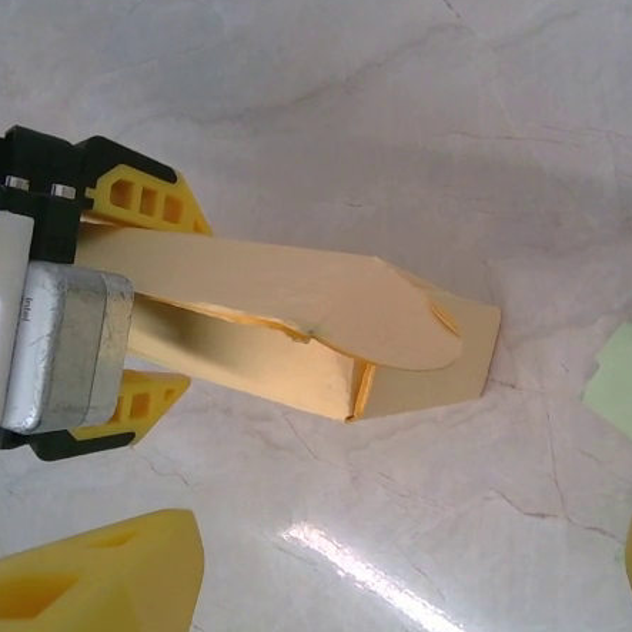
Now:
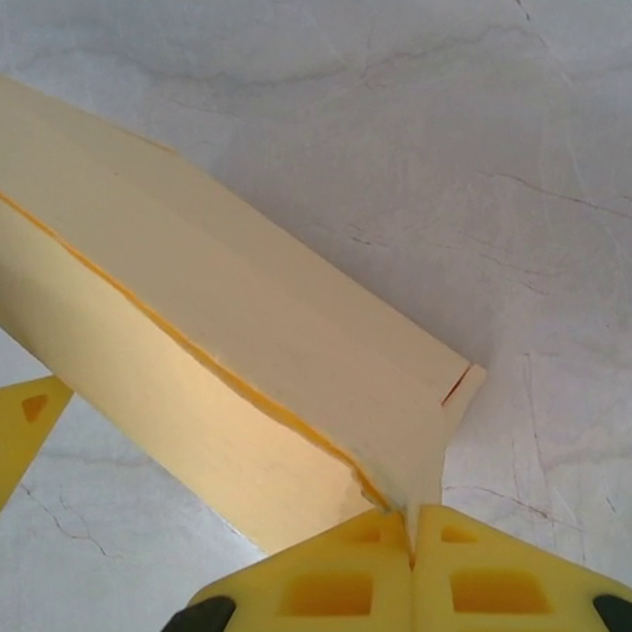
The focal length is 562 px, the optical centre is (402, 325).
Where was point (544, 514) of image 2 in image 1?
[513, 385]
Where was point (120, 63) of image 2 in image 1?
[178, 119]
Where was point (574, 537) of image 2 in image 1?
[538, 399]
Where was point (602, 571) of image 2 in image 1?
[564, 423]
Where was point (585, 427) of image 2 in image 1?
[536, 309]
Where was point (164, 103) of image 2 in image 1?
[210, 139]
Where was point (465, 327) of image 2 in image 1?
[437, 251]
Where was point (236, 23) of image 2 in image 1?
[254, 72]
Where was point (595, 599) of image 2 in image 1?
on the gripper
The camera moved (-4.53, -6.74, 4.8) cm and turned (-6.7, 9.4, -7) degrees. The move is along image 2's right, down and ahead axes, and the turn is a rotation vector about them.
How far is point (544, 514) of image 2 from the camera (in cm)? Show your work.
Same point in image 1: (513, 385)
Lens distortion: small
Corrected for the turn = (513, 385) rotated by (6.7, -9.4, 7) degrees = (415, 326)
Parallax in y = 326 − 514 = -188 px
Pixels from centre = 326 − 325 = 1 px
Depth = (focal length × move down − pixels from centre × move ahead) / parallax = (562 × (-6.74) − 1 × 4.8) / (-188) = (-3787.88 − 4.8) / (-188) = -3792.68 / (-188) = 20.2 cm
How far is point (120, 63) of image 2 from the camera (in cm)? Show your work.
Same point in image 1: (178, 119)
Lens distortion: small
Corrected for the turn = (178, 119) rotated by (6.7, -9.4, 7) degrees = (82, -17)
Parallax in y = -17 − 63 = -80 px
Pixels from centre = -17 − 325 = -342 px
Depth = (focal length × move down − pixels from centre × move ahead) / parallax = (562 × (-6.74) − (-342) × 4.8) / (-80) = (-3787.88 − (-1641.6)) / (-80) = -2146.28 / (-80) = 26.8 cm
